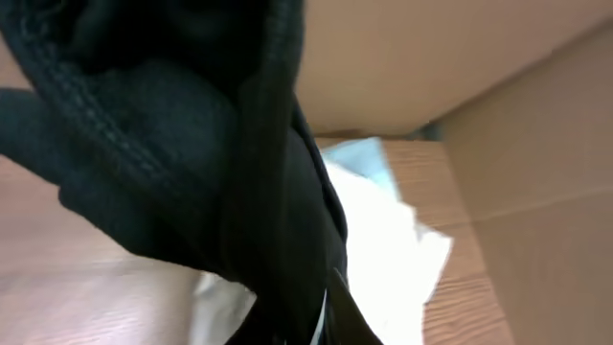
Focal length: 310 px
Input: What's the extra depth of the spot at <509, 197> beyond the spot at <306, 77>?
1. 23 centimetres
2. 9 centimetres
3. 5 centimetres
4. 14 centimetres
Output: 4. 14 centimetres
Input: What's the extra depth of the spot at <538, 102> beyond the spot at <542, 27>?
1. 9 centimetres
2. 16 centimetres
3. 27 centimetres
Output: 1. 9 centimetres
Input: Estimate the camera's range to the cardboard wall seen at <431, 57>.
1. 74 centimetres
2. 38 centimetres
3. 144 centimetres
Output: 2. 38 centimetres
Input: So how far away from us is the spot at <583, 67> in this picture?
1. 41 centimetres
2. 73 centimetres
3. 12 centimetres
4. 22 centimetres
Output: 1. 41 centimetres
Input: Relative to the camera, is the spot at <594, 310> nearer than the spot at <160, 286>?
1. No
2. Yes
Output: 1. No
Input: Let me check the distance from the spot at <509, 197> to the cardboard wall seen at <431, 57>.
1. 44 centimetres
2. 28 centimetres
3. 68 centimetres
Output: 2. 28 centimetres
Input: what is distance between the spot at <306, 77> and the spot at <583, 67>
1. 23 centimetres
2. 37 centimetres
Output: 2. 37 centimetres
